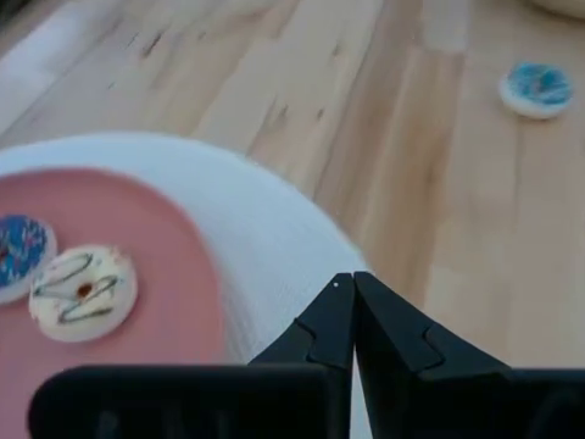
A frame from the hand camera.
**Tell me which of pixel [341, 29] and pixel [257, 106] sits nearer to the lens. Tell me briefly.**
Pixel [257, 106], by the look of it.

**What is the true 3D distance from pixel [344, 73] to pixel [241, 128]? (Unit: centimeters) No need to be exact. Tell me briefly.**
approx 10cm

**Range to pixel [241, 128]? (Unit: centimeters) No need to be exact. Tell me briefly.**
29cm from the camera.

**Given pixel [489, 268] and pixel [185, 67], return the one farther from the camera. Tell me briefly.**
I'd go with pixel [185, 67].

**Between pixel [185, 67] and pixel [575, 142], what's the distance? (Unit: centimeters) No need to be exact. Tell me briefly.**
It's about 30cm.

